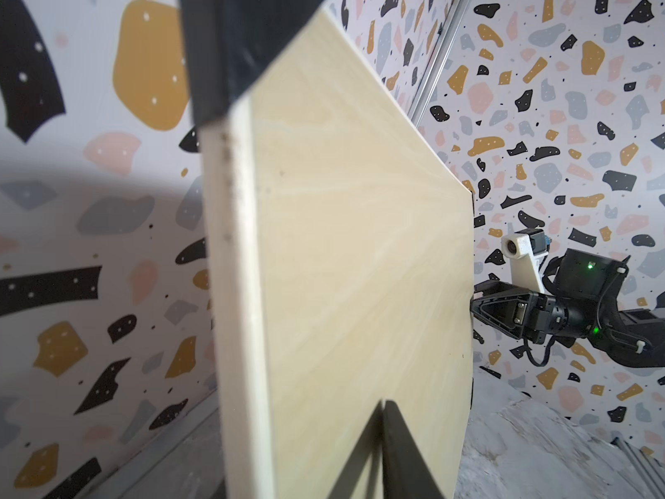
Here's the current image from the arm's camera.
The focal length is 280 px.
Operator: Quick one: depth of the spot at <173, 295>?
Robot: roughly 257 mm
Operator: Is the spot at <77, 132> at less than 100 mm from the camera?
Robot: nope
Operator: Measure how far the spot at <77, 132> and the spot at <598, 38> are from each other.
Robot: roughly 821 mm
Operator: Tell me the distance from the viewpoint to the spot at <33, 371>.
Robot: roughly 171 mm
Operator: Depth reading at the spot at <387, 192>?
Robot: roughly 88 mm
